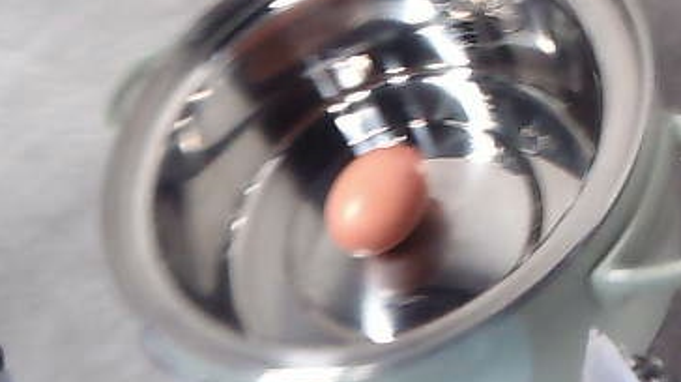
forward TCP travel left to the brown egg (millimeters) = 241
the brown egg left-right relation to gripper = right
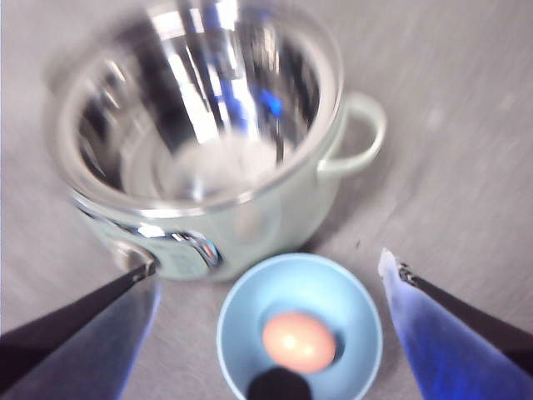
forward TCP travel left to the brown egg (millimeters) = 116
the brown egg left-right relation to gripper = right
